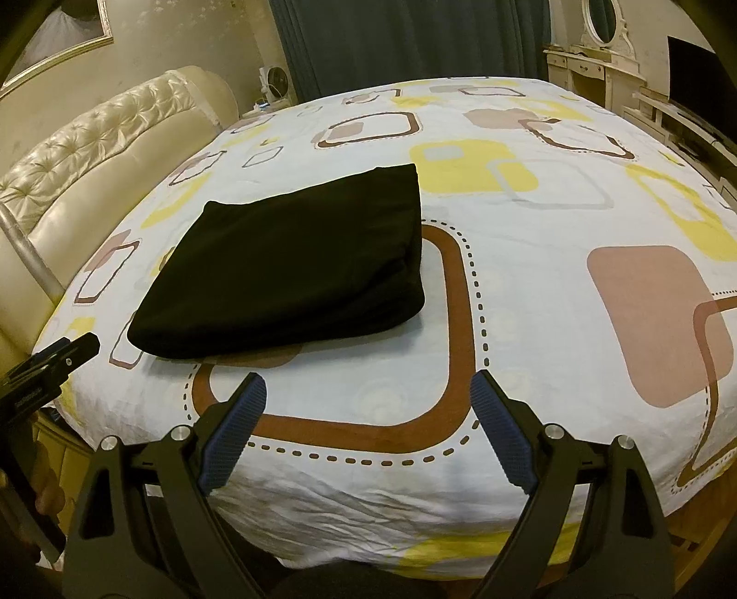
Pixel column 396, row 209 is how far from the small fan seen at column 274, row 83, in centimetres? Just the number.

276.7

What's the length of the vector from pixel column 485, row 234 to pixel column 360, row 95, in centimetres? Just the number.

116.9

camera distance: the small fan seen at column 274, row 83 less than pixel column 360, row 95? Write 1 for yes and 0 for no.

0

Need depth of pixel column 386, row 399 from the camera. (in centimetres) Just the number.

18.4

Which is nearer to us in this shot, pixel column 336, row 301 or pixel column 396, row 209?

pixel column 336, row 301

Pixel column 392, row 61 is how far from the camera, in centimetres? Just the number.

207.3

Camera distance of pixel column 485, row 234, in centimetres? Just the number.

27.0

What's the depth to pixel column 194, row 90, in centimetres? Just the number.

107.7

